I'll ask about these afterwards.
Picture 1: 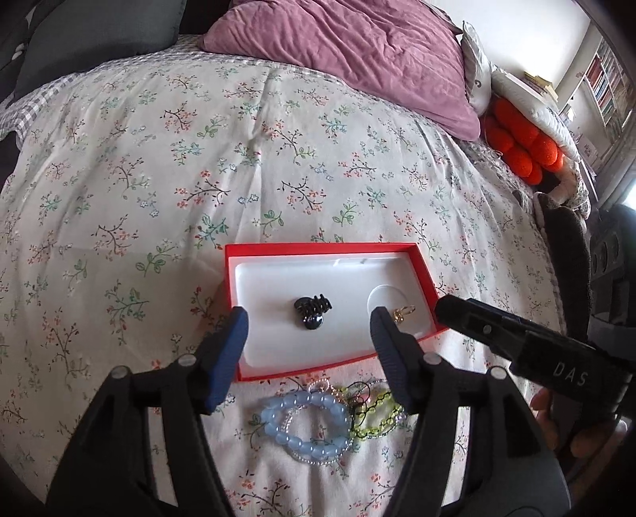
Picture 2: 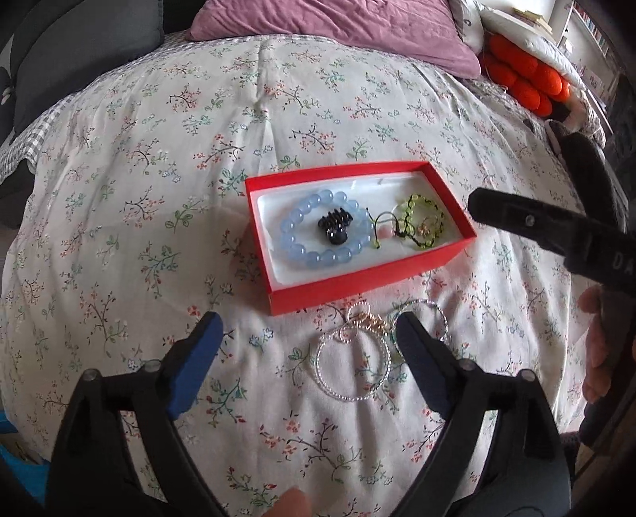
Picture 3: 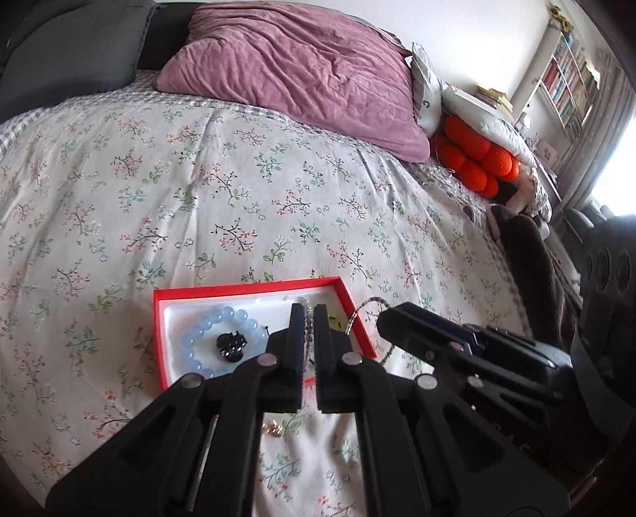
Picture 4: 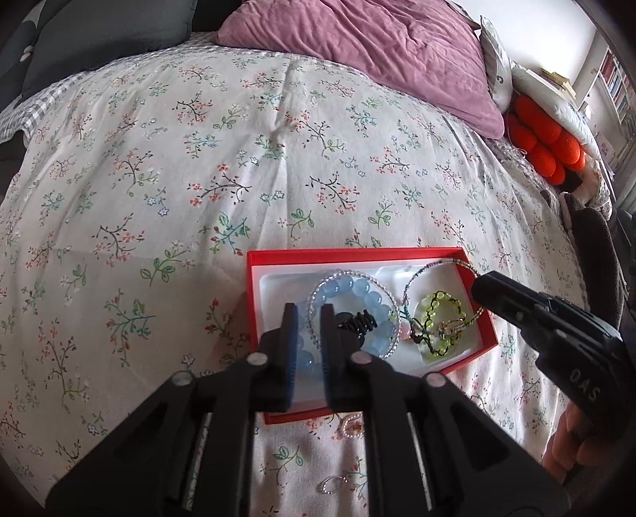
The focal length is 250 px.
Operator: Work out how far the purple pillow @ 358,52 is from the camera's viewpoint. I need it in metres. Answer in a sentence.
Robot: The camera is 0.401 m from the purple pillow @ 358,52.
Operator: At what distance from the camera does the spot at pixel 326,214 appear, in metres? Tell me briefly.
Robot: Somewhere near 0.229 m.
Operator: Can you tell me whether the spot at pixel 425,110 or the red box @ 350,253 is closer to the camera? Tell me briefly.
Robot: The red box @ 350,253, by the look of it.
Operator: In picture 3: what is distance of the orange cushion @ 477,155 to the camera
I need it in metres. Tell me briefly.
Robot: Somewhere near 0.675 m.
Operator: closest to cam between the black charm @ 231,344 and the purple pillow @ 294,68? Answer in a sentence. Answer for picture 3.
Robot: The black charm is nearer.
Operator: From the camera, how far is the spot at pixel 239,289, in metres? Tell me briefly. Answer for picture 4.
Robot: 0.170 m or so.
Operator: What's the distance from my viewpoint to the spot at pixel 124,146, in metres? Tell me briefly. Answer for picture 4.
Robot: 0.212 m.
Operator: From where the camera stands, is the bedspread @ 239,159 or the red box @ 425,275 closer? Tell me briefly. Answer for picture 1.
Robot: The red box, it seems.
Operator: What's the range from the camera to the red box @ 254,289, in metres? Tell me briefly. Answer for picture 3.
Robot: Estimated at 0.210 m.
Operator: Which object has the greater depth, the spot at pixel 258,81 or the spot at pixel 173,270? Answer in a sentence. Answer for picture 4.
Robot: I'd go with the spot at pixel 258,81.
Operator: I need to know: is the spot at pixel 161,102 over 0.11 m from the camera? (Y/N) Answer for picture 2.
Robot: Y
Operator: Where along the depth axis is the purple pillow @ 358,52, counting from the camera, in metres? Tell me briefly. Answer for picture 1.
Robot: 0.434 m from the camera.
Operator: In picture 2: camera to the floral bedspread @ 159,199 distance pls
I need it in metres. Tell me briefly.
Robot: About 0.216 m.
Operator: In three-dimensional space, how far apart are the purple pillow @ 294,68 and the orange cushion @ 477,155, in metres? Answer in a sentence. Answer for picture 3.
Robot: It's about 0.680 m.
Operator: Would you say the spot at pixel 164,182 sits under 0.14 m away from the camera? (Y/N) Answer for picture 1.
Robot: N
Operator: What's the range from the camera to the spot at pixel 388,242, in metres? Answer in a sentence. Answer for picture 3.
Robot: That's 0.391 m.
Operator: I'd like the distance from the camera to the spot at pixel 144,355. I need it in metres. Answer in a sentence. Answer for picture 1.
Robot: The spot at pixel 144,355 sits about 0.146 m away.
